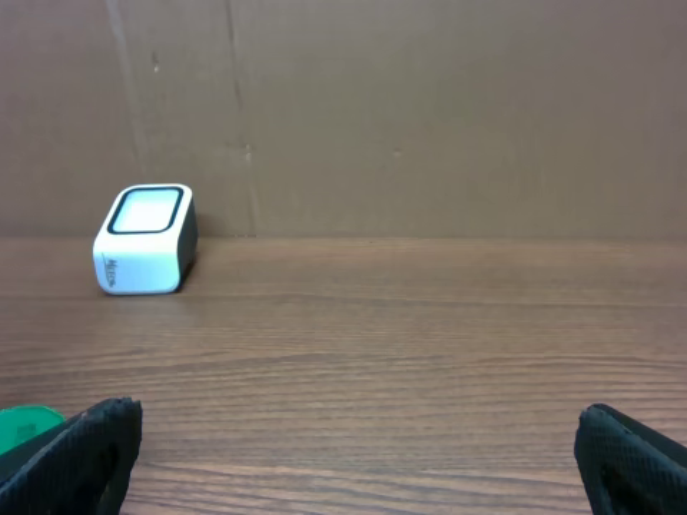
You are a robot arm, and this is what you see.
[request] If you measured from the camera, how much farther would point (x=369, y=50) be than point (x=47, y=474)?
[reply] That's about 18.2 in.
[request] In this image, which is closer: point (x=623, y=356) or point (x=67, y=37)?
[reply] It's point (x=623, y=356).
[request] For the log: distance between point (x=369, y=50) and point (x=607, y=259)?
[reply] Around 14.9 in.
